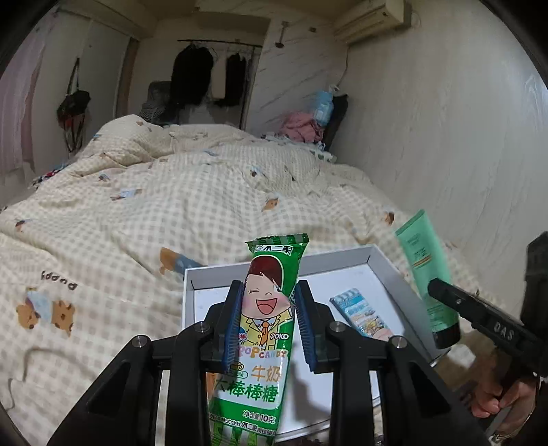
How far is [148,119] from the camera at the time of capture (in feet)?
5.167

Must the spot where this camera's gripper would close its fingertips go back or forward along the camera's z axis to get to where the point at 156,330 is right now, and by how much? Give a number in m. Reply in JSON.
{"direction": "forward", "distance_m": 0.026}

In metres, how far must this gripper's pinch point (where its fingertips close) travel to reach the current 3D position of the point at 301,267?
0.148

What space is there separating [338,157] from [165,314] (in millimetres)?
1503

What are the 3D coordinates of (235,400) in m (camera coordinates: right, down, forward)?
(-0.015, 0.075, 0.073)

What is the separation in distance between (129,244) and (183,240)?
7.1 cm

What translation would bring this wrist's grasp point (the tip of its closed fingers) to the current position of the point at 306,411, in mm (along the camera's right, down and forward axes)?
(35, 129, 11)

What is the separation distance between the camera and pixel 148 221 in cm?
24.3

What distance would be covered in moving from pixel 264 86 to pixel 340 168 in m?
1.247

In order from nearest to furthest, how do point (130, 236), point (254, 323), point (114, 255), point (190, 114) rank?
point (254, 323) → point (114, 255) → point (130, 236) → point (190, 114)

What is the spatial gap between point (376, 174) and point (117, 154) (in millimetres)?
1155

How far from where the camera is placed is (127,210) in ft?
0.860

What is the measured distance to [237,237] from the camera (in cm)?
28.3

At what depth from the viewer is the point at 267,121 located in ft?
5.866

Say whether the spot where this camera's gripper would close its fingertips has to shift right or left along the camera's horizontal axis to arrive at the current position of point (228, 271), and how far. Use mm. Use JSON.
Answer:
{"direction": "left", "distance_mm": 48}

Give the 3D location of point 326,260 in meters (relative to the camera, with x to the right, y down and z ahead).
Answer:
(0.079, 0.035, 0.279)

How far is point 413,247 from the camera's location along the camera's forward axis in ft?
0.600

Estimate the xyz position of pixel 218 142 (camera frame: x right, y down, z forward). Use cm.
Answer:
(-22.9, -41.4, 86.8)

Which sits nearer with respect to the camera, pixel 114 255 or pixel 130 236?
pixel 114 255

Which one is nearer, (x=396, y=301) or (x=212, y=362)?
(x=212, y=362)

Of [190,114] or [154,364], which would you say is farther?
[190,114]

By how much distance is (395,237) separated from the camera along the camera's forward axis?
12.39 inches

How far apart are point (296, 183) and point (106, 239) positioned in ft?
1.905

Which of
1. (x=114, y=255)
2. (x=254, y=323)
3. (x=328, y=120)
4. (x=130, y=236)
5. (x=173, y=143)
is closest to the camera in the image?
(x=254, y=323)

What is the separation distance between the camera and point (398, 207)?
0.820 meters

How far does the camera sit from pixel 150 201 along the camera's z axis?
0.278m

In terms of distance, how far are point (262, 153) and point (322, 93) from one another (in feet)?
3.445
